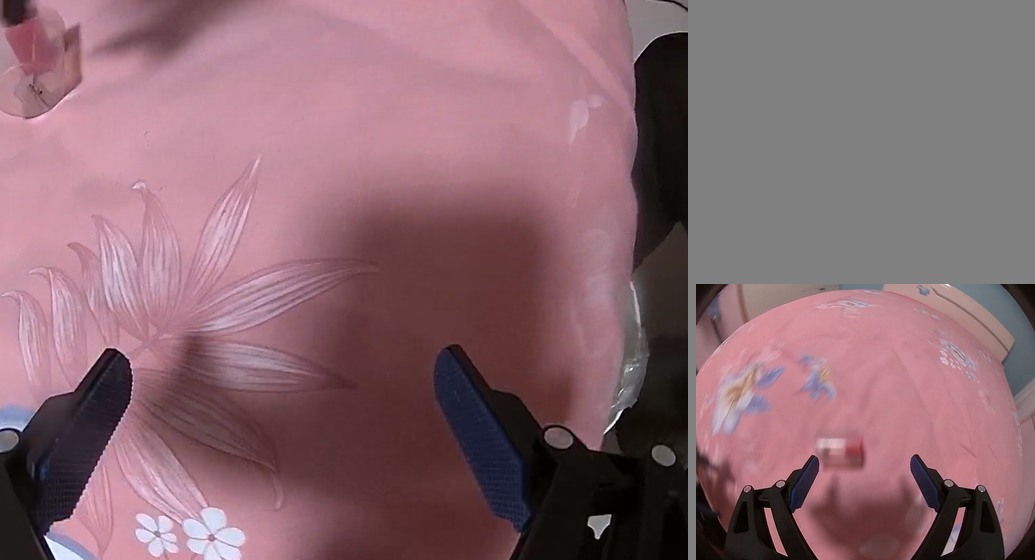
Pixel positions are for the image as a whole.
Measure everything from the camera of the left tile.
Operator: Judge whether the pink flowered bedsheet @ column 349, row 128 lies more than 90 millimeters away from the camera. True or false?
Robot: true
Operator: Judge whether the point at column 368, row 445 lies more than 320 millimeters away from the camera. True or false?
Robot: false
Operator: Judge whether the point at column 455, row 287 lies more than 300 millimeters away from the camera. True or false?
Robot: false
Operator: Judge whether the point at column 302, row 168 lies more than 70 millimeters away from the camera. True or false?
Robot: true
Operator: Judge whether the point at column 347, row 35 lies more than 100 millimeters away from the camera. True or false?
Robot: true
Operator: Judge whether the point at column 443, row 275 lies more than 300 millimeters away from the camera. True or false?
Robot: false
